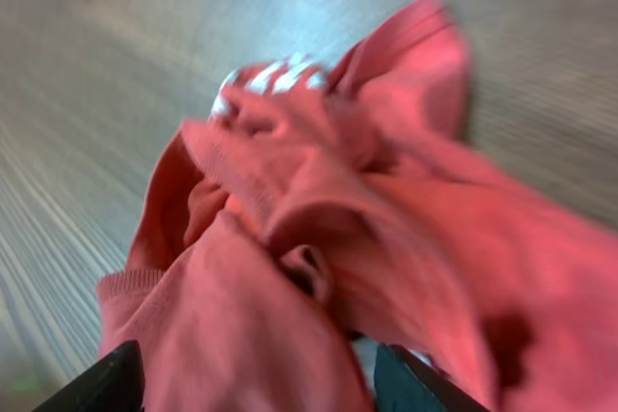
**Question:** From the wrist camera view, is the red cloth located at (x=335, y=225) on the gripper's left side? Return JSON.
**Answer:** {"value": false}

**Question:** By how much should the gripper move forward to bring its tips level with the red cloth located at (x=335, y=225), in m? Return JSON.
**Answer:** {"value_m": 0.039}

